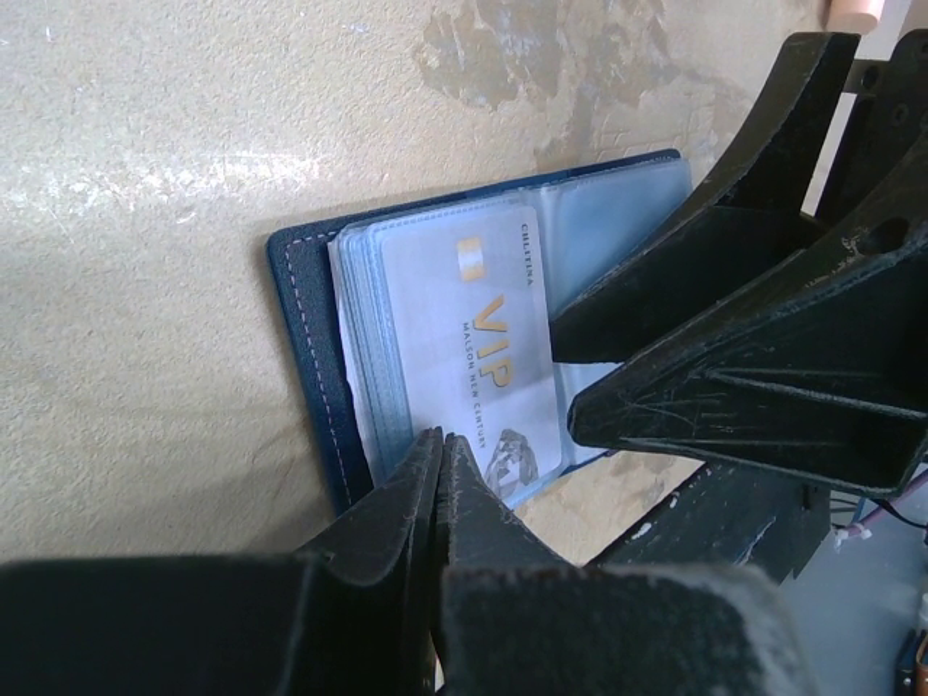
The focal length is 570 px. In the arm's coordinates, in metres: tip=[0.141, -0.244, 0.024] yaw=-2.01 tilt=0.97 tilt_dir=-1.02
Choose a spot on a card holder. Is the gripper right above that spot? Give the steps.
Card holder: pixel (297, 250)
Where the gripper would land: (411, 436)
Offset right in the picture ≈ -0.035 m
Offset up in the picture ≈ 0.049 m
Picture right, in the arm's axes = (cos(yaw), sin(yaw)) = (cos(-2.01), sin(-2.01)) = (-0.425, -0.905)
Picture up, in the arm's axes = (-sin(yaw), cos(yaw)) = (0.905, -0.425)
Move = offset right × picture right + offset up × picture up = -0.035 × (-0.425, -0.905) + 0.049 × (0.905, -0.425) = (0.059, 0.011) m
Goal = tip + move = (0.141, -0.244) + (0.059, 0.011) = (0.200, -0.233) m
Distance to move = √(0.059² + 0.011²) = 0.060 m
Lined up (within 0.02 m)? 0.060 ≥ 0.02, so no
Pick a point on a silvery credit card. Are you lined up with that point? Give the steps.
Silvery credit card: pixel (466, 282)
Where the gripper would land: (411, 436)
Offset right in the picture ≈ 0.009 m
Offset up in the picture ≈ 0.043 m
Picture right, in the arm's axes = (cos(yaw), sin(yaw)) = (cos(-2.01), sin(-2.01)) = (-0.425, -0.905)
Picture up, in the arm's axes = (-sin(yaw), cos(yaw)) = (0.905, -0.425)
Move = offset right × picture right + offset up × picture up = 0.009 × (-0.425, -0.905) + 0.043 × (0.905, -0.425) = (0.035, -0.026) m
Goal = tip + move = (0.141, -0.244) + (0.035, -0.026) = (0.176, -0.270) m
Distance to move = √(0.035² + (-0.026)²) = 0.044 m
Lined up (within 0.02 m)? 0.044 ≥ 0.02, so no
